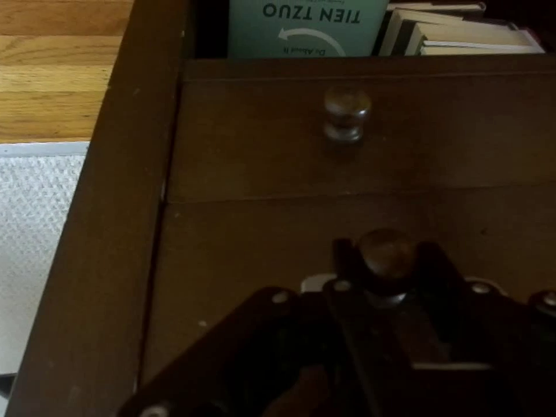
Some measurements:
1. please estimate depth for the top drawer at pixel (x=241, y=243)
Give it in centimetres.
Roughly 19.1 cm from the viewpoint.
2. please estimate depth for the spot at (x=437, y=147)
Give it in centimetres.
Roughly 23.3 cm from the viewpoint.
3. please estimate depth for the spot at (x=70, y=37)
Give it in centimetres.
Roughly 69.8 cm from the viewpoint.
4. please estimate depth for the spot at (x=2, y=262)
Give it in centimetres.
Roughly 112.6 cm from the viewpoint.
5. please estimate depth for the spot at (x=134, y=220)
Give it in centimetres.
Roughly 19.4 cm from the viewpoint.
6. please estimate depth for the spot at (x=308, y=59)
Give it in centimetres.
Roughly 28.7 cm from the viewpoint.
